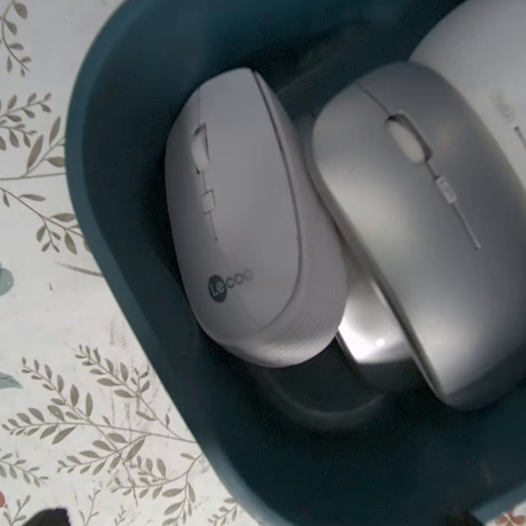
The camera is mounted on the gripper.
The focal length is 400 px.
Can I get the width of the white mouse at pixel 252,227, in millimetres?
Around 51 millimetres.
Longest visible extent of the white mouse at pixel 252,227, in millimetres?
Around 91 millimetres.
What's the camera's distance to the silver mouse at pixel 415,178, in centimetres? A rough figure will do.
Around 12 centimetres.
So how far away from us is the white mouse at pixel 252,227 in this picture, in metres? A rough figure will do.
Around 0.12 metres.
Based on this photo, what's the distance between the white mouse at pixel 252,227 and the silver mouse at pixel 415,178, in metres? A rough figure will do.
Around 0.05 metres.
